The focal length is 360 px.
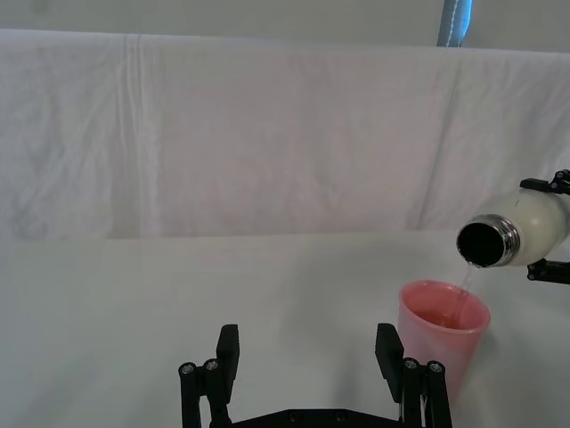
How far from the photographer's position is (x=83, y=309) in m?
0.400

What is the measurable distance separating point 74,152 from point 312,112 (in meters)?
0.382

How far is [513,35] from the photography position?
64.2cm

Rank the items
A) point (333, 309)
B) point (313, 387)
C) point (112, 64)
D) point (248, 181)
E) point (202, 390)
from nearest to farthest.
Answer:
1. point (202, 390)
2. point (313, 387)
3. point (333, 309)
4. point (112, 64)
5. point (248, 181)

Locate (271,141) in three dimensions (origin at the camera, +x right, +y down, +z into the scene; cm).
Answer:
(-2.8, -11.9, 58.0)

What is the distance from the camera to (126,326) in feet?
1.229

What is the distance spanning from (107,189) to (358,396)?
0.502 meters

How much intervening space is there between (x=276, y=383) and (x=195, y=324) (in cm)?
11.8

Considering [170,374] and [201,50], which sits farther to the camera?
[201,50]

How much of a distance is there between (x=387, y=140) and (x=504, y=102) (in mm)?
205

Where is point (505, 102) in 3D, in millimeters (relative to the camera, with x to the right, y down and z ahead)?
(366, -187, 589)

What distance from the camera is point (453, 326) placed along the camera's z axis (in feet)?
0.999

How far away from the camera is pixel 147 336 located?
14.24 inches

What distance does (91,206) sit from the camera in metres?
0.596

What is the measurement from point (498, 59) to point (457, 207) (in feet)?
0.854

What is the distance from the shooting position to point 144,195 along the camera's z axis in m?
0.599

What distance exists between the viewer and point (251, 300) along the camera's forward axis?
1.399 ft

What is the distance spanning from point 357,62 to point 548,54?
31.5 centimetres

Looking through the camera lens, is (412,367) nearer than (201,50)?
Yes

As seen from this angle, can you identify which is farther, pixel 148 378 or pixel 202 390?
pixel 148 378

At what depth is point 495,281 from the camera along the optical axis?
48.1 centimetres

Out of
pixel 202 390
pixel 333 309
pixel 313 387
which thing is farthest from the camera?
pixel 333 309

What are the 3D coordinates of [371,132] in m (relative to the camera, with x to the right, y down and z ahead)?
(0.140, -0.137, 0.590)
